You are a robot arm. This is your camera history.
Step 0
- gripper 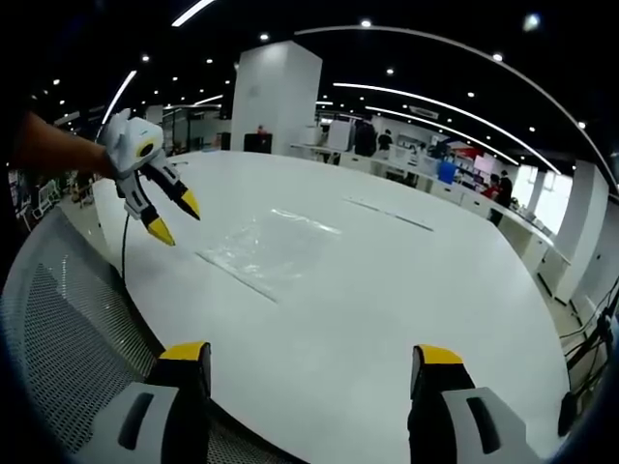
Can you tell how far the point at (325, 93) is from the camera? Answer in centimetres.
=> 428.3
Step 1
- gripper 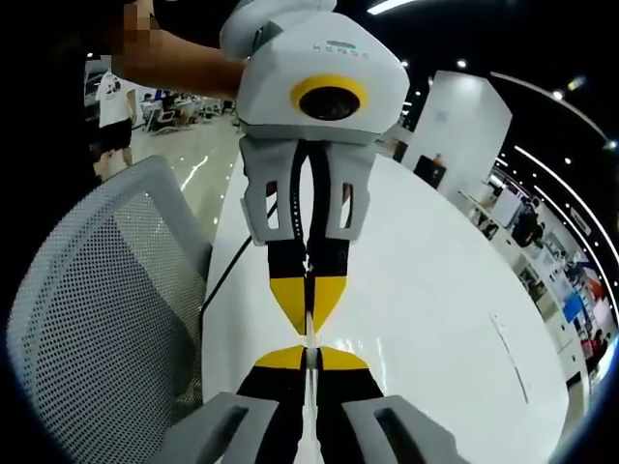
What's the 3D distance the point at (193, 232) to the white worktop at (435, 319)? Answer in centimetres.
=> 41.7
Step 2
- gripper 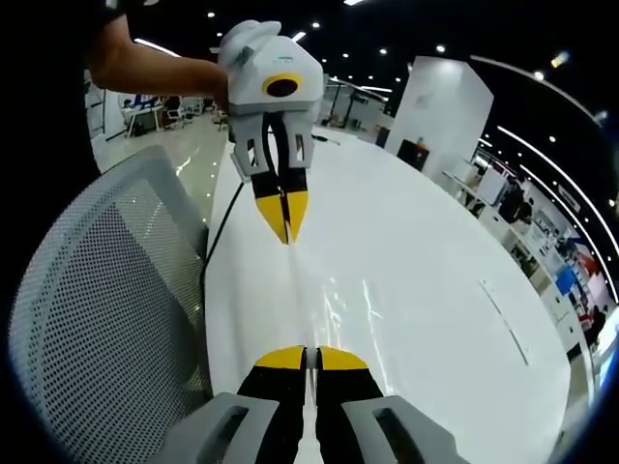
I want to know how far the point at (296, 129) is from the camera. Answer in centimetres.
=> 16.9
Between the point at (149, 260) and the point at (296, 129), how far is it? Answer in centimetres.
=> 21.7
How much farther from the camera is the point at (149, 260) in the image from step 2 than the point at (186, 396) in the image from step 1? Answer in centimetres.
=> 4.6
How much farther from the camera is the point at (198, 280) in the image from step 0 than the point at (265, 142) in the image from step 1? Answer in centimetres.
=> 13.9
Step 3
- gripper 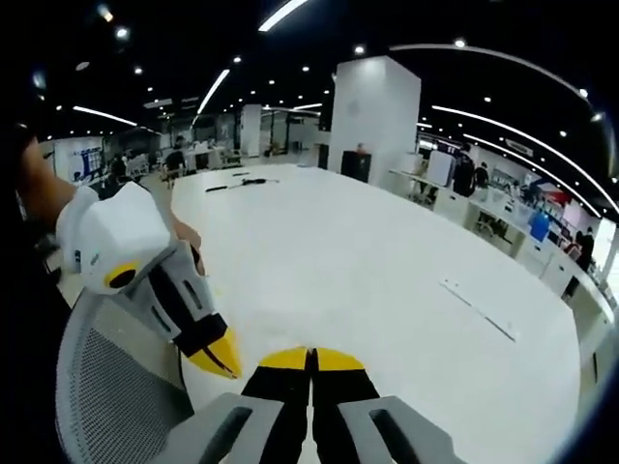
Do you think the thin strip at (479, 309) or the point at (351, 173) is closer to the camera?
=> thin strip at (479, 309)
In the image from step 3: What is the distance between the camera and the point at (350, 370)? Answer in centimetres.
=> 7.7
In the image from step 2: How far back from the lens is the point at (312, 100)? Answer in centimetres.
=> 14.1
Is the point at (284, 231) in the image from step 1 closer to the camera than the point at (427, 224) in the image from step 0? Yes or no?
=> Yes.
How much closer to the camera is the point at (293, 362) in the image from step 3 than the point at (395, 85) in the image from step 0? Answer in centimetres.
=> 340.6
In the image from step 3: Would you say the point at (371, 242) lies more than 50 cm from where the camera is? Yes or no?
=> Yes.
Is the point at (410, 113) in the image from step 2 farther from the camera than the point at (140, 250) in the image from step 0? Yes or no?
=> Yes.
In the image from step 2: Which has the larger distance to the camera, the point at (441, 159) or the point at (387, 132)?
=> point at (387, 132)
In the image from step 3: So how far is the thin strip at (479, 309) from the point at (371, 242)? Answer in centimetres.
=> 38.0
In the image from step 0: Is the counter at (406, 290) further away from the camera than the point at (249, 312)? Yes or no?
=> Yes.
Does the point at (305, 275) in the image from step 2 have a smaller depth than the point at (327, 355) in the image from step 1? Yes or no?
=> No.
